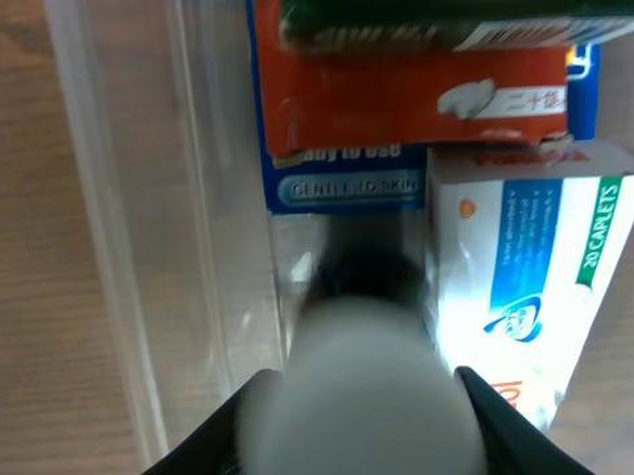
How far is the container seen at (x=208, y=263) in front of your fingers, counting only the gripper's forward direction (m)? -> 0.073 meters
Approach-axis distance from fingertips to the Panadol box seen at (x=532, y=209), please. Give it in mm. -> 21 millimeters
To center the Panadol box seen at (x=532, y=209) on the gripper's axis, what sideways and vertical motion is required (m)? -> right: 0.041 meters, up: 0.035 meters
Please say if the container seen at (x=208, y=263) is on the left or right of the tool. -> left
